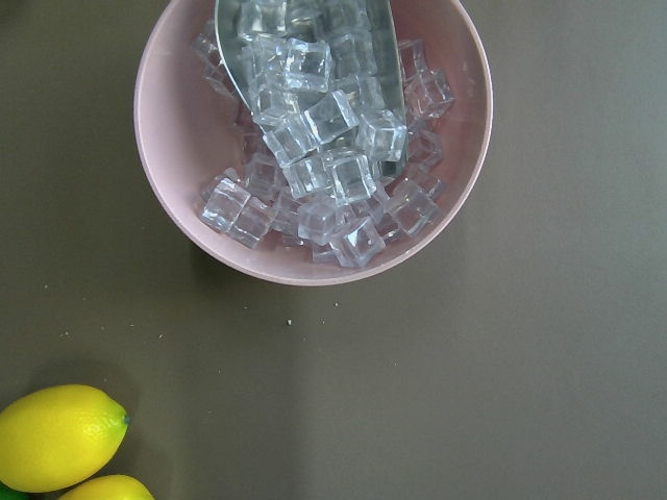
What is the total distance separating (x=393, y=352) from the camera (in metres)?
0.361

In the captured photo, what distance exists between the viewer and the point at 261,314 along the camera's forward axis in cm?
36.6

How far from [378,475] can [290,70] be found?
291mm

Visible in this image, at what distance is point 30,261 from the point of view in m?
0.375

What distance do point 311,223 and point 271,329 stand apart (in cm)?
11.3

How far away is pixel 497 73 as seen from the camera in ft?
1.184

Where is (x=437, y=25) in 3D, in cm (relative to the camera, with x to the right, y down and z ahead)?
(6.2, -13.4, 29.0)

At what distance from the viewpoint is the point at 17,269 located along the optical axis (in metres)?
0.375

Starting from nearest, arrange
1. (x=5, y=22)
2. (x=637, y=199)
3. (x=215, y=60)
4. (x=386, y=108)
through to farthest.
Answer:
(x=386, y=108), (x=215, y=60), (x=637, y=199), (x=5, y=22)

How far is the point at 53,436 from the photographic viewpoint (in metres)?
0.315

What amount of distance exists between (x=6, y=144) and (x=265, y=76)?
9.47 inches

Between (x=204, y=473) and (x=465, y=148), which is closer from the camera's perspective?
(x=465, y=148)

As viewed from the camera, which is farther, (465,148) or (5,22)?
(5,22)

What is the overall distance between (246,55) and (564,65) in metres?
0.238

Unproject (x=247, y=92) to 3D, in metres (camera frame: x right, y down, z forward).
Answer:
(-0.051, -0.092, 0.282)

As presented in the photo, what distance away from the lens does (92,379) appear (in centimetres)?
37.1

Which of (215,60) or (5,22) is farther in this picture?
(5,22)

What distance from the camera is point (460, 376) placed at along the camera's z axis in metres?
0.358

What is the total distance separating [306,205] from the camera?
0.287m

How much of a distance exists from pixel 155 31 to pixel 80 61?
143 millimetres

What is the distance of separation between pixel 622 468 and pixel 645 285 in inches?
5.32

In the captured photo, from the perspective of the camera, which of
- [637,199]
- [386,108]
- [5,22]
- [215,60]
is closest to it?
[386,108]

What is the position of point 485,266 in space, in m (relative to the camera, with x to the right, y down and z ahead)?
(0.113, 0.013, 0.359)
